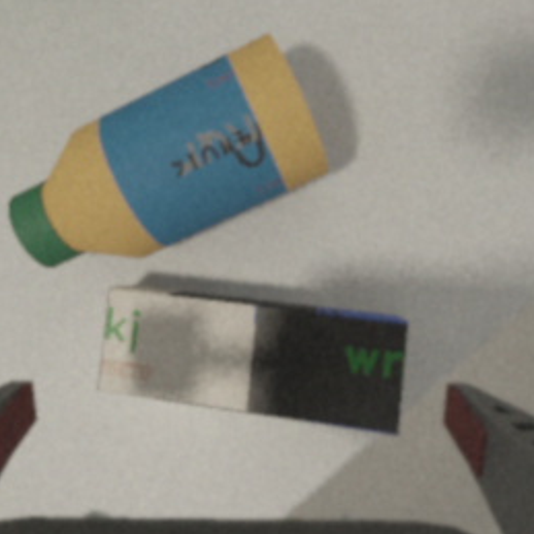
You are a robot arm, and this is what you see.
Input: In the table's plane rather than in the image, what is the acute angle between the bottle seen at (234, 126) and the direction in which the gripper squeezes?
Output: 24 degrees.
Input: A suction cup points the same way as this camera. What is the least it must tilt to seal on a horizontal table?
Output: 6 degrees.
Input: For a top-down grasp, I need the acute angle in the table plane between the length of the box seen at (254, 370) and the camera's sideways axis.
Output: 6 degrees.
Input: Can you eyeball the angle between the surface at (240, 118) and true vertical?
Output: 81 degrees.
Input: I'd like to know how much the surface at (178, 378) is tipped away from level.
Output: 0 degrees.
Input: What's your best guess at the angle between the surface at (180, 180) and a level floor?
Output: 30 degrees.
